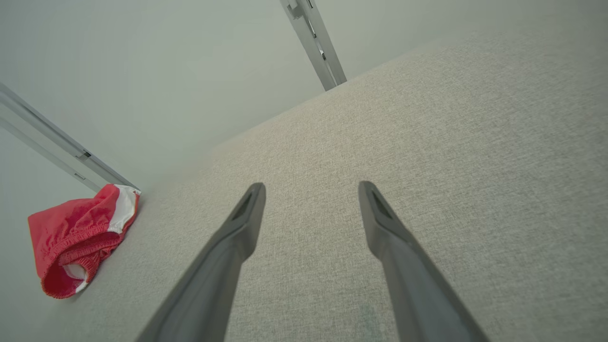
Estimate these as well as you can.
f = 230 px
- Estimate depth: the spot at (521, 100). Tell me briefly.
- About 20.3 cm.
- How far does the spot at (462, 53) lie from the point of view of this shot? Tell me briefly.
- Approximately 29.9 cm.
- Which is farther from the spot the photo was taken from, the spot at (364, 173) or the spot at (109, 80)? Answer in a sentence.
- The spot at (109, 80), it's more distant.
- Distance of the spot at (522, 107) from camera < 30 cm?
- yes
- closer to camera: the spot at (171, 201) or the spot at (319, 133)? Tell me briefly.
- The spot at (319, 133), by the look of it.
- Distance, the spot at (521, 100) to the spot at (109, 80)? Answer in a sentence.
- My estimate is 103.4 cm.
